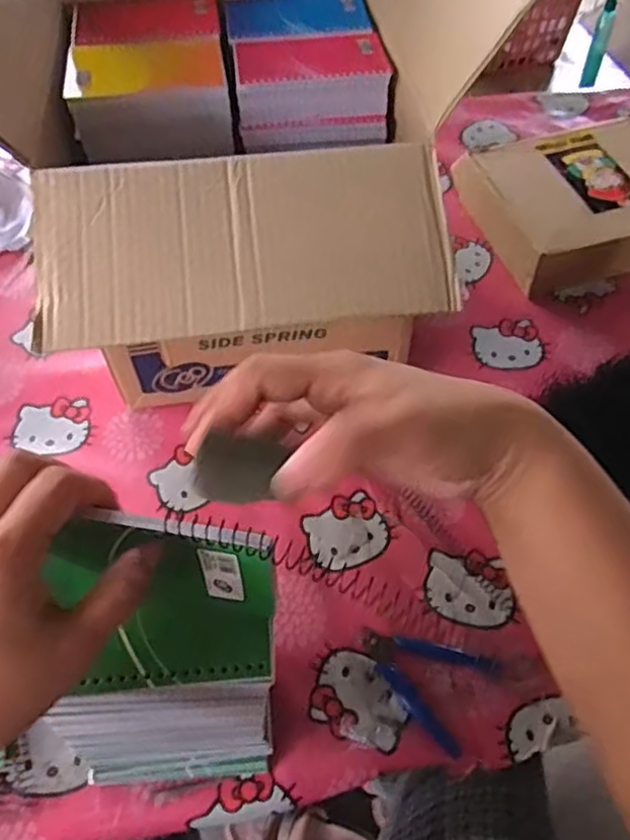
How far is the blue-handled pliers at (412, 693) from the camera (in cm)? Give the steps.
Edge pixels: (369, 631), (458, 759)
Actual size across the line of sight ≈ 13.2 cm
Apparent size = √((458 − 369)² + (759 − 631)²) = 156 px
Focal length ≈ 670 px
Depth = focal length × actual size ÷ apparent size = 670 × 13.2 ÷ 156 = 56.7 cm
